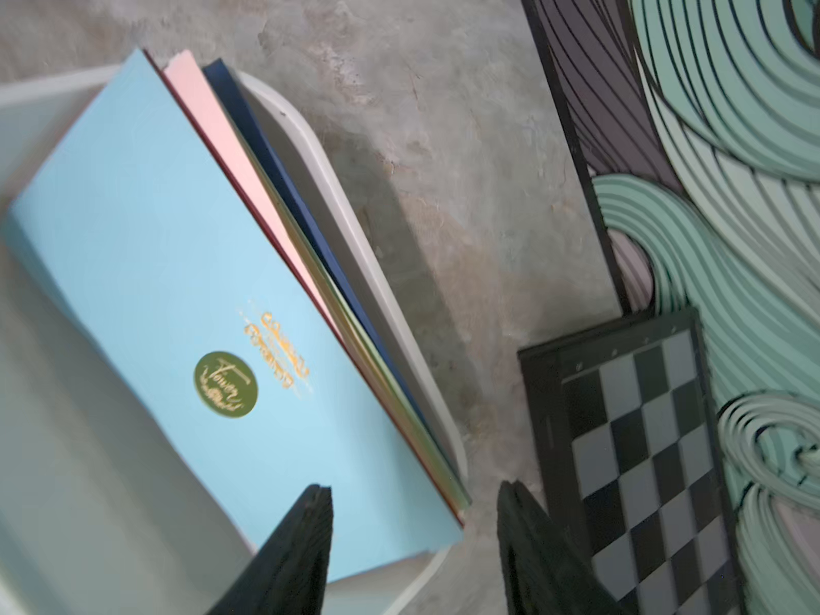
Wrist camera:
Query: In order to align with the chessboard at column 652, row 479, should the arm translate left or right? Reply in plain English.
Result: To grasp the chessboard at column 652, row 479, the jaws have to slide right.
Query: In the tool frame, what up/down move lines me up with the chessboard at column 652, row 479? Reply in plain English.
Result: In the gripper's own frame, the vertical correction needed to align with the chessboard at column 652, row 479 is 15.3 cm down.
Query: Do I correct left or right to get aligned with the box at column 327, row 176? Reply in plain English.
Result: To center on the box at column 327, row 176, the arm must translate left.
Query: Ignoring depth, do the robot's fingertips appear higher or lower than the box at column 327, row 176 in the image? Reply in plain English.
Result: The robot's fingertips are lower in the image.
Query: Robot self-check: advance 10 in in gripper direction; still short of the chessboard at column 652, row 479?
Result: no
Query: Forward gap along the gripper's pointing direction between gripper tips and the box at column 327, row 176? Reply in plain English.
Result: For the fingertips to be even with the box at column 327, row 176, the arm must advance 9.4 cm.
